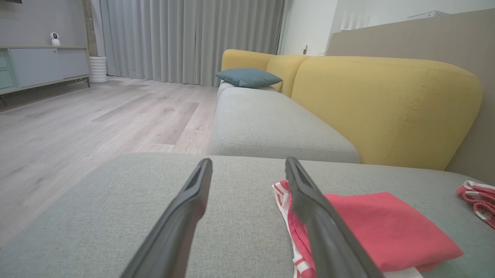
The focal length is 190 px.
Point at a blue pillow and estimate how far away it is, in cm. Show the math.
Pixel: (250, 77)
Edge pixels: (219, 78), (279, 78)
Apparent size = 279 - 219 = 60 px
True size ≈ 57.1 cm
Distance = focal length * true size / apparent size = 190 * 57.1 / 60 = 180.8 cm
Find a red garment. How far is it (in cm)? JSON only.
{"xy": [404, 242], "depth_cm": 22.6}
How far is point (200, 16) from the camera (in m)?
3.13
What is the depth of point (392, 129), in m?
0.64
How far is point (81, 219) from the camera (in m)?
0.26
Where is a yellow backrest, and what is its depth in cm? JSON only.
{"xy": [399, 103], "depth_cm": 61.1}
